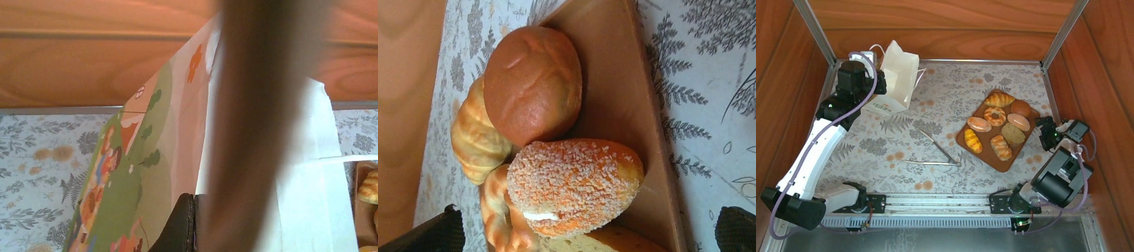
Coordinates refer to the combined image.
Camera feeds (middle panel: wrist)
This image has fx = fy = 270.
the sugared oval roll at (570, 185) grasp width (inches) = 2
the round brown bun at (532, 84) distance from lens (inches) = 7
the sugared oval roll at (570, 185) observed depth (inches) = 6
